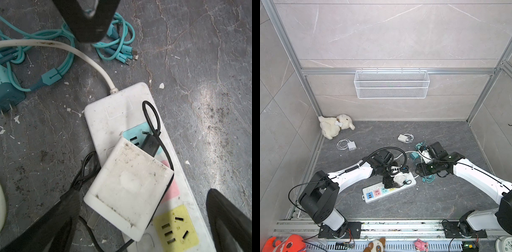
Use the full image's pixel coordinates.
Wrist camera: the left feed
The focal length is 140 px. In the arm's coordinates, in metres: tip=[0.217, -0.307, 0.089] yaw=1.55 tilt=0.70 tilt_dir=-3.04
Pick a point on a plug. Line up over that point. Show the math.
Plug: pixel (129, 185)
Where the gripper would land: (144, 193)
Gap right in the image ≈ -0.012 m
Gap up in the image ≈ 0.005 m
Image right, in the arm's axes = (cos(yaw), sin(yaw)) = (cos(1.55), sin(1.55)) = (0.021, 1.000)
Image up, in the arm's axes = (-sin(yaw), cos(yaw)) = (-1.000, 0.021)
Move = gap right · image right + gap up · image up = -0.012 · (0.021, 1.000) + 0.005 · (-1.000, 0.021) = (-0.005, -0.012) m
Target = tip + move = (0.217, -0.307) + (-0.005, -0.012) = (0.212, -0.319) m
Length of the move = √((-0.005)² + (-0.012)²) = 0.013 m
Lined up to begin with (within 0.02 m)? 0.013 < 0.02, so yes
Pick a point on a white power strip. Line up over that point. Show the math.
White power strip: pixel (116, 109)
Where the gripper would land: (144, 193)
Gap right in the image ≈ -0.034 m
Gap up in the image ≈ 0.073 m
Image right, in the arm's axes = (cos(yaw), sin(yaw)) = (cos(1.55), sin(1.55)) = (0.021, 1.000)
Image up, in the arm's axes = (-sin(yaw), cos(yaw)) = (-1.000, 0.021)
Move = gap right · image right + gap up · image up = -0.034 · (0.021, 1.000) + 0.073 · (-1.000, 0.021) = (-0.074, -0.032) m
Target = tip + move = (0.217, -0.307) + (-0.074, -0.032) = (0.143, -0.339) m
Length of the move = √((-0.074)² + (-0.032)²) = 0.081 m
Lined up to begin with (within 0.02 m)? 0.081 ≥ 0.02, so no
